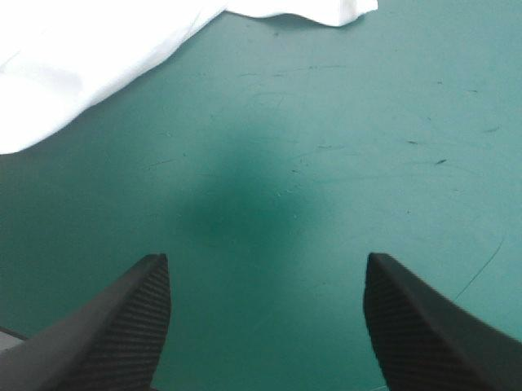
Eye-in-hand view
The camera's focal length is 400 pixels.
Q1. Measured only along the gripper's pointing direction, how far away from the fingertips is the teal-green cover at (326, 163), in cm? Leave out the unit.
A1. 10.4

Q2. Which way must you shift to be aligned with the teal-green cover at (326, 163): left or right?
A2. right

